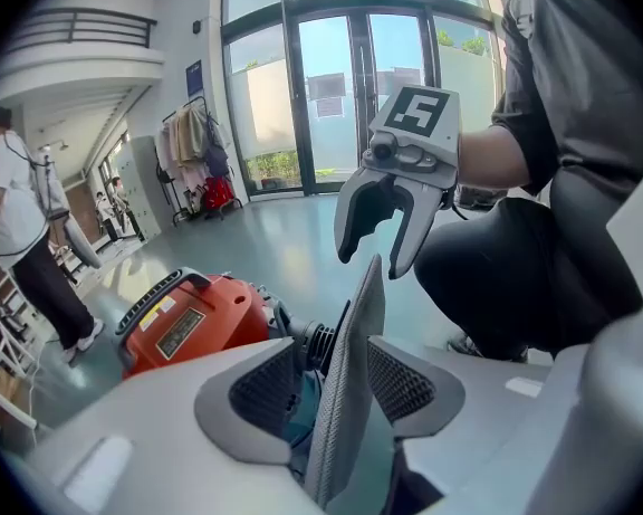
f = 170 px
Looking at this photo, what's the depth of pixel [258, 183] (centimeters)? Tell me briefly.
Pixel [258, 183] lies at roughly 239.8 centimeters from the camera.
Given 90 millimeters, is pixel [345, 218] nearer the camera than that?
no
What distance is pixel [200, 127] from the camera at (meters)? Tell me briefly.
The estimated depth of pixel [200, 127] from the camera is 1.389 meters.
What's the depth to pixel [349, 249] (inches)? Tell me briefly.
The camera sees pixel [349, 249] at a depth of 7.0 inches.
